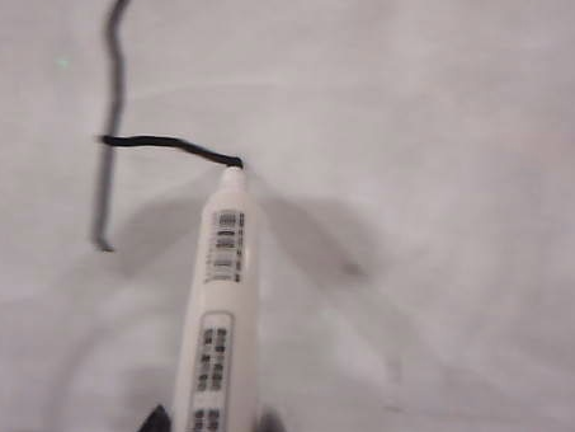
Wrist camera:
Input: Measure how far the marker at (216, 332) and the short horizontal stroke at (169, 144) are from each other.
Output: 7.3 centimetres
Input: Say the depth of the marker at (216, 332).
Output: 10.9 centimetres
Input: Say the depth of the whiteboard at (460, 89).
Output: 15.4 centimetres
Input: Using depth, how far is the whiteboard at (460, 89) from the point at (518, 238)?
Output: 4.8 centimetres
Input: Guess how far the short horizontal stroke at (169, 144) is from the lens.
Output: 16.4 centimetres
Input: Give me the depth of the point at (399, 50).
Output: 15.0 centimetres
Input: Depth-wise, the point at (298, 414) or the point at (424, 264): which comes first?
Output: the point at (424, 264)
